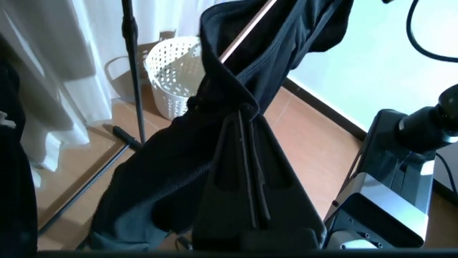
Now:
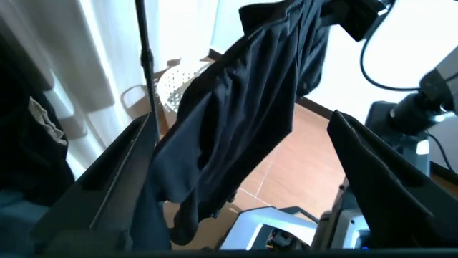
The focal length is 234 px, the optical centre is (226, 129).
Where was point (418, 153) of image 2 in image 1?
[422, 173]
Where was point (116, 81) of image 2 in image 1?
[99, 48]
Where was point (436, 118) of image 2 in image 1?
[450, 139]
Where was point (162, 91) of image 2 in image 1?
[150, 65]
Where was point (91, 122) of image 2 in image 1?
[68, 92]
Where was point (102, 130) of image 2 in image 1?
[81, 102]
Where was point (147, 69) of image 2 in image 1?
[130, 40]
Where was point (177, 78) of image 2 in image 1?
[170, 52]
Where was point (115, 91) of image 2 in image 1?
[98, 59]
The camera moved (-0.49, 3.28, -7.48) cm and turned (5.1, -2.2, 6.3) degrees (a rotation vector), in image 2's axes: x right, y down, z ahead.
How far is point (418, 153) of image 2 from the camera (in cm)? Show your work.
In image 1: (422, 173)
Lens distortion: small
Without the rotation = (422, 173) rotated by (-5.1, 2.2, -6.3) degrees = (446, 173)
Shift in x = 446 - 418 = 28 px
Pixels from centre = 446 - 226 = 220 px
Depth = (focal length * move right - pixels from centre * move ahead) / shift = (234 * (-0.49) - 220 * (-7.48)) / 28 = (-114.66 - (-1645.6)) / 28 = 1530.94 / 28 = 54.7 cm
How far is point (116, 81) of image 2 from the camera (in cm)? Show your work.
In image 1: (99, 48)
Lens distortion: small
Without the rotation = (99, 48) rotated by (-5.1, 2.2, -6.3) degrees = (107, 85)
Shift in x = 107 - 116 = -9 px, too small to triangulate
Depth by eye ~ 108.0 cm
